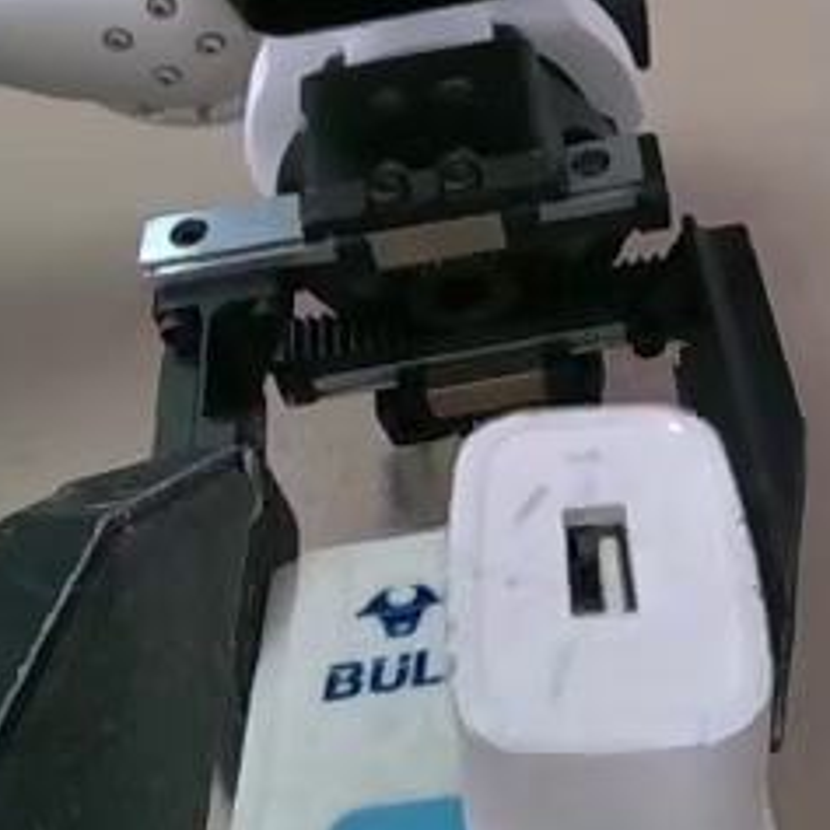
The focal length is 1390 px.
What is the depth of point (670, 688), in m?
0.12
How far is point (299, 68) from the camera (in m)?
0.21
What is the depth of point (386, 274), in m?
0.21
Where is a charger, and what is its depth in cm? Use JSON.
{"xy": [593, 761], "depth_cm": 11.3}
